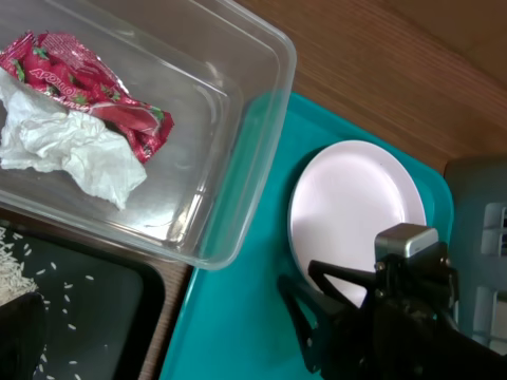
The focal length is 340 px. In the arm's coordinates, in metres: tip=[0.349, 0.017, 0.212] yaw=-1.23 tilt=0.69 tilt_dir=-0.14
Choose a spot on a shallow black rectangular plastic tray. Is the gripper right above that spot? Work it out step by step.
Shallow black rectangular plastic tray: pixel (113, 307)
Spot straight below the gripper: (119, 263)
Gap right in the picture ≈ -0.004 m
Gap up in the picture ≈ -0.037 m
Picture right, in the arm's axes = (cos(yaw), sin(yaw)) = (cos(-1.23), sin(-1.23)) = (0.334, -0.942)
Picture up, in the arm's axes = (-sin(yaw), cos(yaw)) = (0.942, 0.334)
Move = gap right × picture right + gap up × picture up = -0.004 × (0.334, -0.942) + (-0.037) × (0.942, 0.334) = (-0.036, -0.009) m
Goal = tip + move = (0.349, 0.017) + (-0.036, -0.009) = (0.313, 0.008) m
Length of the move = √((-0.036)² + (-0.009)²) = 0.037 m
Lined up (within 0.02 m)? 0.037 ≥ 0.02, so no
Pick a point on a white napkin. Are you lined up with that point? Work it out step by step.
White napkin: pixel (57, 138)
Spot straight below the gripper: (119, 263)
Gap right in the picture ≈ -0.054 m
Gap up in the picture ≈ 0.095 m
Picture right, in the arm's axes = (cos(yaw), sin(yaw)) = (cos(-1.23), sin(-1.23)) = (0.334, -0.942)
Picture up, in the arm's axes = (-sin(yaw), cos(yaw)) = (0.942, 0.334)
Move = gap right × picture right + gap up × picture up = -0.054 × (0.334, -0.942) + 0.095 × (0.942, 0.334) = (0.071, 0.083) m
Goal = tip + move = (0.349, 0.017) + (0.071, 0.083) = (0.420, 0.100) m
Length of the move = √(0.071² + 0.083²) = 0.109 m
Lined up (within 0.02 m)? 0.109 ≥ 0.02, so no
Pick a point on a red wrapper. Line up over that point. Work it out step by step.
Red wrapper: pixel (45, 59)
Spot straight below the gripper: (119, 263)
Gap right in the picture ≈ -0.066 m
Gap up in the picture ≈ 0.151 m
Picture right, in the arm's axes = (cos(yaw), sin(yaw)) = (cos(-1.23), sin(-1.23)) = (0.334, -0.942)
Picture up, in the arm's axes = (-sin(yaw), cos(yaw)) = (0.942, 0.334)
Move = gap right × picture right + gap up × picture up = -0.066 × (0.334, -0.942) + 0.151 × (0.942, 0.334) = (0.120, 0.113) m
Goal = tip + move = (0.349, 0.017) + (0.120, 0.113) = (0.469, 0.130) m
Length of the move = √(0.120² + 0.113²) = 0.165 m
Already lined up (within 0.02 m)? 0.165 ≥ 0.02, so no
